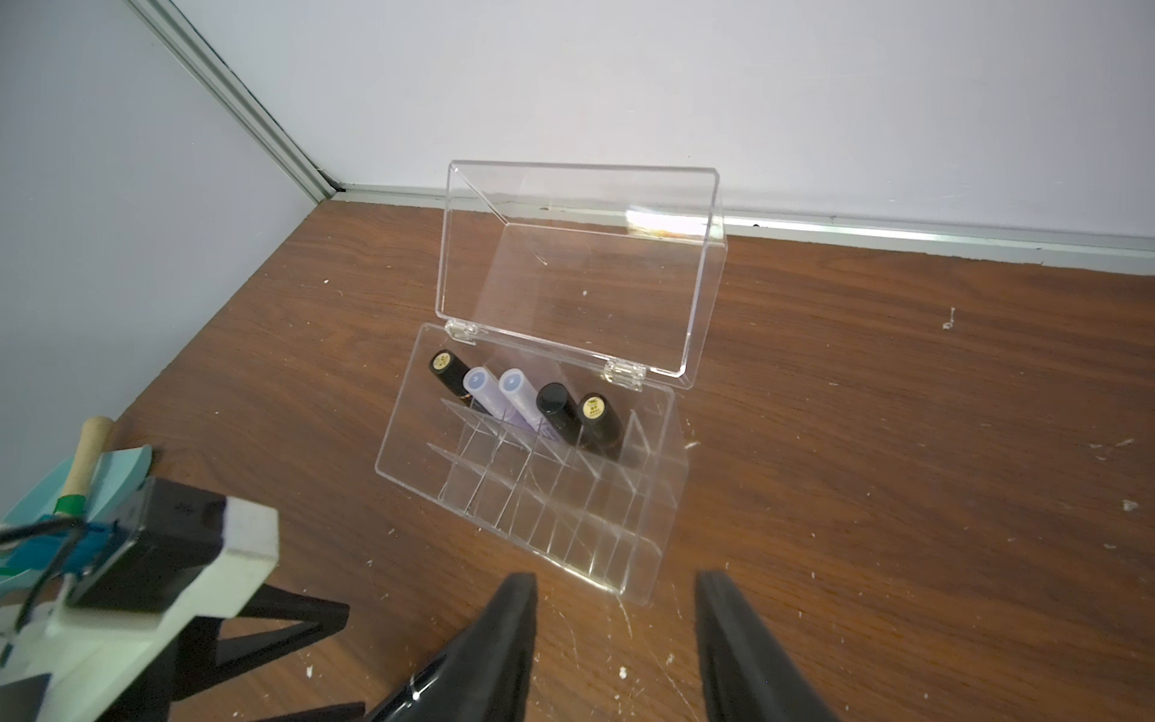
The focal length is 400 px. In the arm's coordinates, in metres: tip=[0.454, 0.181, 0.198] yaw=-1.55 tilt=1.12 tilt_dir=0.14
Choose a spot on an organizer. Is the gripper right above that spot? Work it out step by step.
Organizer: pixel (563, 537)
Where the gripper would land: (667, 649)
Offset right in the picture ≈ -0.066 m
Offset up in the picture ≈ 0.060 m
Picture right, in the arm's axes = (cos(yaw), sin(yaw)) = (cos(-1.55), sin(-1.55)) = (0.021, -1.000)
Picture up, in the arm's axes = (-sin(yaw), cos(yaw)) = (1.000, 0.021)
Move = offset right × picture right + offset up × picture up = -0.066 × (0.021, -1.000) + 0.060 × (1.000, 0.021) = (0.059, 0.067) m
New position = tip + move = (0.454, 0.181) + (0.059, 0.067) = (0.513, 0.248) m
Length of the move = √(0.059² + 0.067²) = 0.089 m
Lined up (within 0.02 m)? 0.089 ≥ 0.02, so no
